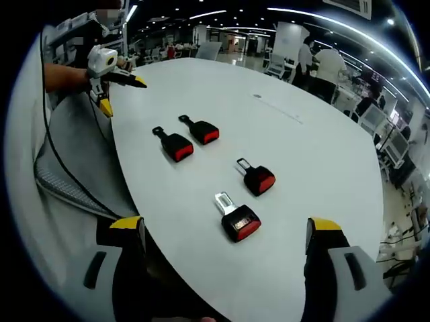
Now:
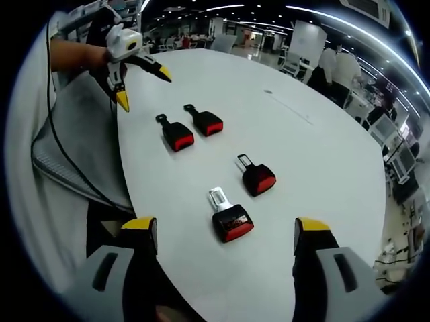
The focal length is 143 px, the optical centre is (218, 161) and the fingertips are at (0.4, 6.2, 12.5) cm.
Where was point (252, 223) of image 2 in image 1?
[259, 220]
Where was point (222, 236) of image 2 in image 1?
[233, 236]
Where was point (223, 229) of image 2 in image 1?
[234, 230]
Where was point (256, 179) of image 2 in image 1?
[257, 180]
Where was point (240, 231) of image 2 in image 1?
[249, 230]
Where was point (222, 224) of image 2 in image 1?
[232, 225]
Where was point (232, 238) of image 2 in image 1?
[242, 237]
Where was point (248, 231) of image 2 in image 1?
[256, 228]
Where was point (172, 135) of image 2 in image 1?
[171, 147]
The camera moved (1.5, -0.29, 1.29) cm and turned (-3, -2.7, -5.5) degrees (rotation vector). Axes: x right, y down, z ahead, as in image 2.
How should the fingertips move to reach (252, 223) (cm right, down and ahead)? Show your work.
Same point in image 1: (259, 220)
Lens distortion: small
Corrected for the turn = (259, 220) rotated by (3, 2.7, 5.5) degrees = (260, 216)
Parallax in x = 260 - 252 = 8 px, too small to triangulate
Depth: about 19.6 cm
Right of the camera: about 5.0 cm
Down from the camera: about 9.3 cm
Offset = (right, down, depth) - fingertips = (5.0, 9.3, 19.6) - (0.4, 6.2, 12.5) = (4.6, 3.1, 7.1) cm
Between the fingers? no
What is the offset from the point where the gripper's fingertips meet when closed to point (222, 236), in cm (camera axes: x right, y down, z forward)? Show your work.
Same point in image 1: (233, 236)
Lens distortion: small
Corrected for the turn = (233, 236) rotated by (3, 2.7, 5.5) degrees = (233, 228)
Parallax in x = 233 - 222 = 11 px
Pixels from centre = 233 - 218 = 15 px
Depth = (focal length * move right - pixels from centre * move ahead) / parallax = (143 * 1.5 - 15 * 1.29) / 11 = (214.5 - 19.35) / 11 = 195.15 / 11 = 17.7 cm
Right of the camera: about 0.6 cm
Down from the camera: about 10.4 cm
Offset = (right, down, depth) - fingertips = (0.6, 10.4, 17.7) - (0.4, 6.2, 12.5) = (0.2, 4.2, 5.2) cm
Between the fingers? no
